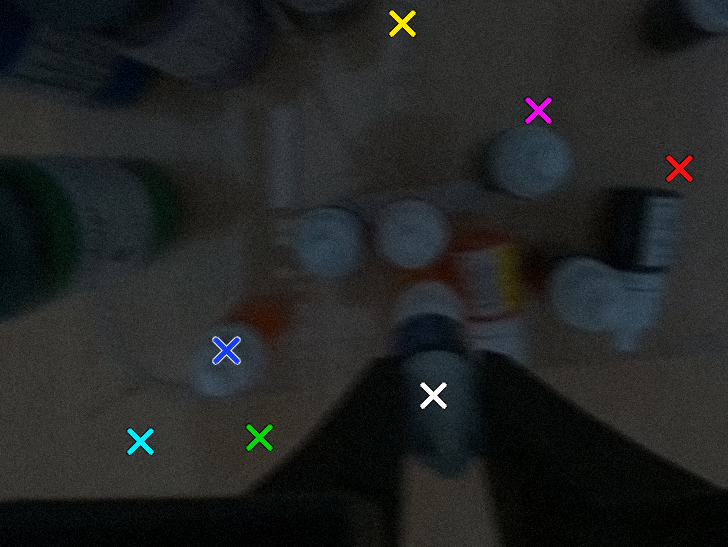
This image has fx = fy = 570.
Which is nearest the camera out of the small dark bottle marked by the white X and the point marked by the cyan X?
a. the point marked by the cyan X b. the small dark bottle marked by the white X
b.

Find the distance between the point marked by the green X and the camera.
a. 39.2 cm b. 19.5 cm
b.

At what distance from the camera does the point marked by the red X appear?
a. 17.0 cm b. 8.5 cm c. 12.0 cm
a.

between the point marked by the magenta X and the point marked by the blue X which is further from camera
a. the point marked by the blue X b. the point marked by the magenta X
b.

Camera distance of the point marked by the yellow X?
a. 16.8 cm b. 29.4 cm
a.

